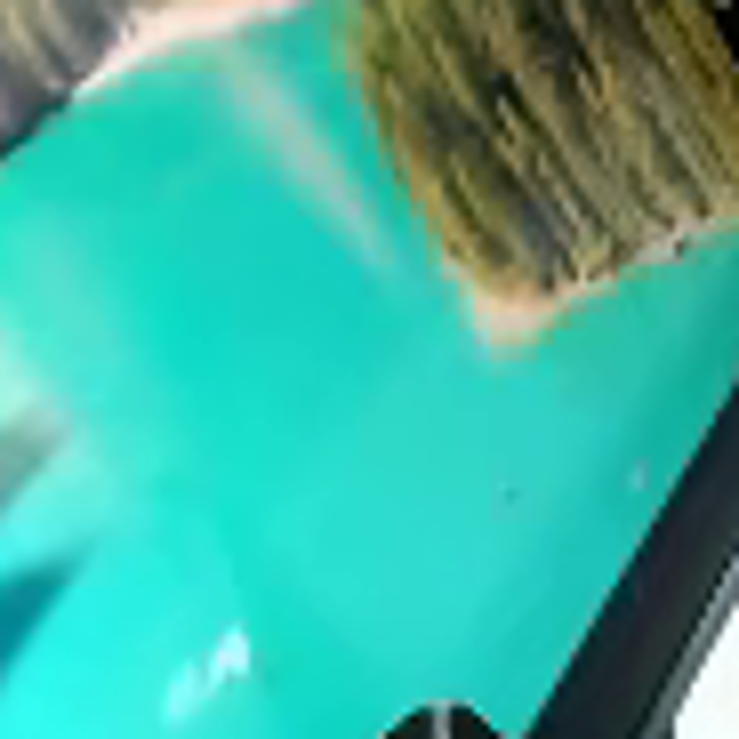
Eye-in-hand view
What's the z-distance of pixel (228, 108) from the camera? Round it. Seen from the camera, pixel (228, 108) lies at a depth of 66cm.
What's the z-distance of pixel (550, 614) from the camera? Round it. Seen from the camera, pixel (550, 614) lies at a depth of 70cm.
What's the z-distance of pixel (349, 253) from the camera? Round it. Seen from the camera, pixel (349, 253) lies at a depth of 68cm.
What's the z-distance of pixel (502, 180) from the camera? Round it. Seen from the camera, pixel (502, 180) lies at a depth of 75cm.
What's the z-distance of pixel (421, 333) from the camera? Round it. Seen from the camera, pixel (421, 333) lies at a depth of 70cm.
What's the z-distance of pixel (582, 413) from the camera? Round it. Seen from the camera, pixel (582, 413) lies at a depth of 75cm.
